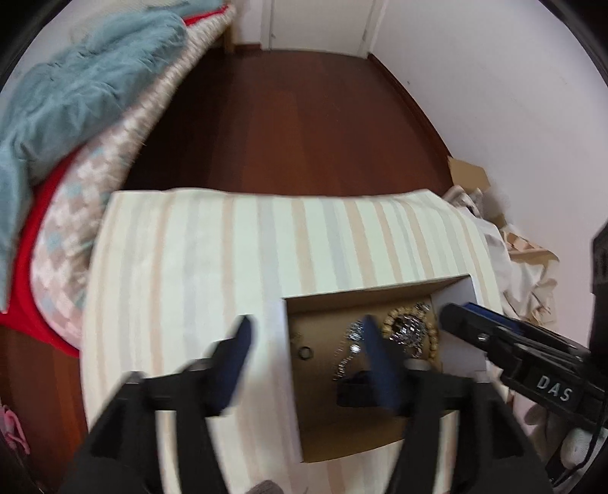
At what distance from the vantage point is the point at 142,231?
229 mm

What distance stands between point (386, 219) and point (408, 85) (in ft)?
4.964

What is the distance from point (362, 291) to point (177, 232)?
206mm

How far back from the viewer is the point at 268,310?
0.715ft

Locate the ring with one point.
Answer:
[305, 353]

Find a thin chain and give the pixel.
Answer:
(342,367)

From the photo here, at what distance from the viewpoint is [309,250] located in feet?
0.805

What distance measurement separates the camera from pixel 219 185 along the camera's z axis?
781mm

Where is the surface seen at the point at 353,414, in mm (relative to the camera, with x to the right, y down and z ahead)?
(47, 153, 187)

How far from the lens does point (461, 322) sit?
0.120 m

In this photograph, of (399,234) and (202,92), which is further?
(202,92)

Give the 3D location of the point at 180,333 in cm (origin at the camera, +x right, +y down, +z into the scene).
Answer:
(-12.3, 7.4, 19.7)

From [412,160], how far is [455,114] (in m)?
0.369

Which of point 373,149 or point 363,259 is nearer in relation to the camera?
point 363,259

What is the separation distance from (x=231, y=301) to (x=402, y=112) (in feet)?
4.929

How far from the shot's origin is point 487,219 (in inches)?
27.90

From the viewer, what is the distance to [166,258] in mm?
222

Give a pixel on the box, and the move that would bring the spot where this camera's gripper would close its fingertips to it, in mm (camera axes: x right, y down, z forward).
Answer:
(283, 365), offset (-14, 34, 7)

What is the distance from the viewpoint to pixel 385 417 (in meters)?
0.181
